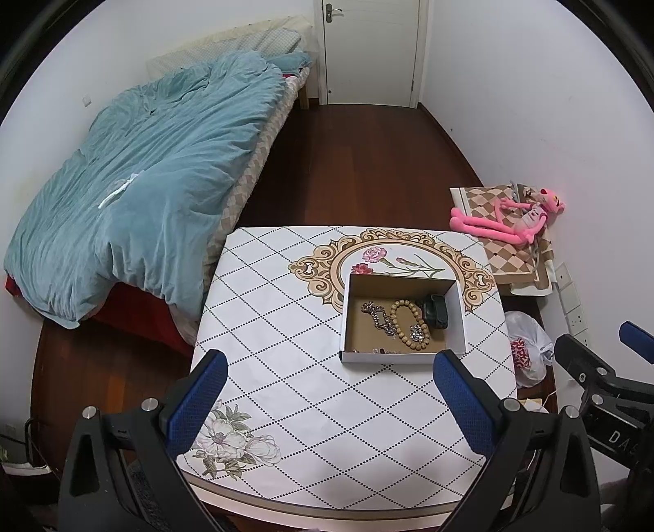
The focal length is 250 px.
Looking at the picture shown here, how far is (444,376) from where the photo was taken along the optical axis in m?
0.10

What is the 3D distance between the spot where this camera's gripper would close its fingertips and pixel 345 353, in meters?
0.20

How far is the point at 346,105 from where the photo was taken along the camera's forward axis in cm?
193.1

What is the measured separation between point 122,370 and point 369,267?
108.3 cm

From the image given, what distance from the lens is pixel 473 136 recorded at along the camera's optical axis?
114.5 cm

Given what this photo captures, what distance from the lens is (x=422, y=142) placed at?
1.55 m

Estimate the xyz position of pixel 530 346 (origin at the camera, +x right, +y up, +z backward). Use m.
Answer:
(0.655, -0.220, -0.599)

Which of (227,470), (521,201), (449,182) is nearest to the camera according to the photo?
(227,470)

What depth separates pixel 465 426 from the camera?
7.4 centimetres

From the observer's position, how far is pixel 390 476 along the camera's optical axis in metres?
0.27

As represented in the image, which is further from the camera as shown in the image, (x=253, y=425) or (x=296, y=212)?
(x=296, y=212)

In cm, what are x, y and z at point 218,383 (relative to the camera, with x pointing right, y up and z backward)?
(-5.0, -4.8, -9.9)

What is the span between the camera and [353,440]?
307 mm

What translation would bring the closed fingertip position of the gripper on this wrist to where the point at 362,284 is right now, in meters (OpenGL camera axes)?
(0.054, 0.025, -0.264)

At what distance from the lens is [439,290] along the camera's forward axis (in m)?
0.38

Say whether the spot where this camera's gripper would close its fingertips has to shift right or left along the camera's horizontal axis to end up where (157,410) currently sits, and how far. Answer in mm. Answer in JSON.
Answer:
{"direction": "left", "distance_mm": 58}

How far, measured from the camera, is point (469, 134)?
1194mm

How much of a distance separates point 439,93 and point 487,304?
1.89 m

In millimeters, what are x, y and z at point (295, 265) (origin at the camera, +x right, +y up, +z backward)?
(-62, 24, -468)

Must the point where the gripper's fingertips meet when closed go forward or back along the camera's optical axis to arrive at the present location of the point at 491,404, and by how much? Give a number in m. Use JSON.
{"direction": "back", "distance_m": 0.064}

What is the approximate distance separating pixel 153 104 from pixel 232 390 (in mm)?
1866

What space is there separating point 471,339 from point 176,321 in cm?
58.2

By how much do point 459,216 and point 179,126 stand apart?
105.5 cm

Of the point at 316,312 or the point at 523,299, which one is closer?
the point at 316,312

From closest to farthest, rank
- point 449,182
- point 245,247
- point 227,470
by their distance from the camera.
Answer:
point 227,470
point 245,247
point 449,182

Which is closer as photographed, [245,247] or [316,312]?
[316,312]

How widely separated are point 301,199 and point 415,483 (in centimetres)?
121.3
